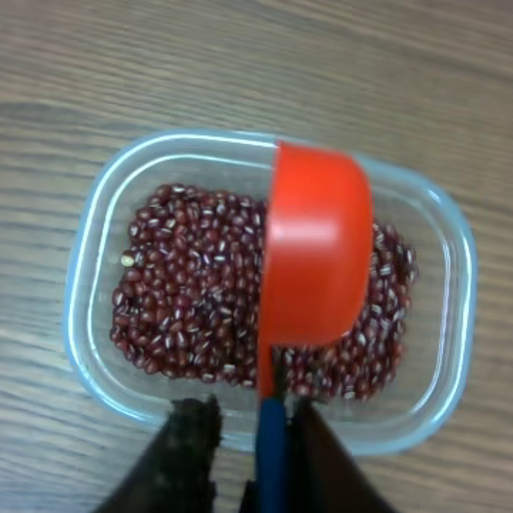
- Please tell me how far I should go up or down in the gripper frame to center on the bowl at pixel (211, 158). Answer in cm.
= up: 2.9
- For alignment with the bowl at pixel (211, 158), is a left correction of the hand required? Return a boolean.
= true
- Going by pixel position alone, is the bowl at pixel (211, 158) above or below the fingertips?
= above
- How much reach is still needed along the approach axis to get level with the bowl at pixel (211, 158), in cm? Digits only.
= 11.1
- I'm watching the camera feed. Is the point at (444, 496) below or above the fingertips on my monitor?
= below
